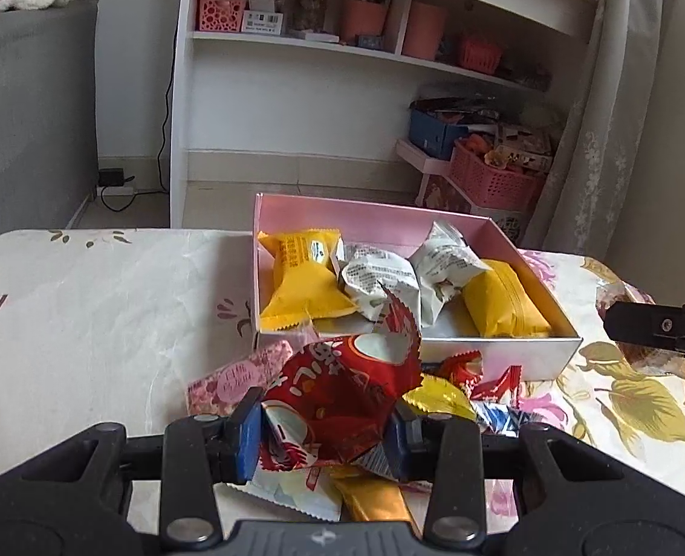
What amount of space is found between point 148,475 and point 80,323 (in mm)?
258

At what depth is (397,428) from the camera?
110 mm

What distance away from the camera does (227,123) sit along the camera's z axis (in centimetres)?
117.9

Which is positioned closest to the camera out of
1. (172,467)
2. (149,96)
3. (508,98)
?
(172,467)

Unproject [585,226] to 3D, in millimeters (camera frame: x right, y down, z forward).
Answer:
(554, -119, 916)

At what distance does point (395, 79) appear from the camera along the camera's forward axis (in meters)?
1.20

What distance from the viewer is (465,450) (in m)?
0.09

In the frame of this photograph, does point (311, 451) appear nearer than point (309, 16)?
Yes

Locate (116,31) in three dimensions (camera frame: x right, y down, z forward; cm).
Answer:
(-54.8, -61.8, 89.3)

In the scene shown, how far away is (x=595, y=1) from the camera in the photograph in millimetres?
704

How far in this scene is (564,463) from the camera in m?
0.08

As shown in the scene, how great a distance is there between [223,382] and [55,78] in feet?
2.46

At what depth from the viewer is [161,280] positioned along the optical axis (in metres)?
0.35

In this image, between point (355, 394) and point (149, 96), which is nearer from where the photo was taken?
point (355, 394)

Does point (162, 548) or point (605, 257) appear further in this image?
point (605, 257)

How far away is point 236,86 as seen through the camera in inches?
43.86

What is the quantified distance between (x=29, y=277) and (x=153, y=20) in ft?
2.92

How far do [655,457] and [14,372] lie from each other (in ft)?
1.61

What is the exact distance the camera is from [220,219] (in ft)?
3.60

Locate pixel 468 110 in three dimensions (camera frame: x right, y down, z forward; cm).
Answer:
(33.7, -44.7, 111.3)

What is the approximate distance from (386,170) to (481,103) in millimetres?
378

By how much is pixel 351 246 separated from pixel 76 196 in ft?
2.67

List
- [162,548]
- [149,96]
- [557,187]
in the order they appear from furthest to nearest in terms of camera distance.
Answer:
1. [149,96]
2. [557,187]
3. [162,548]
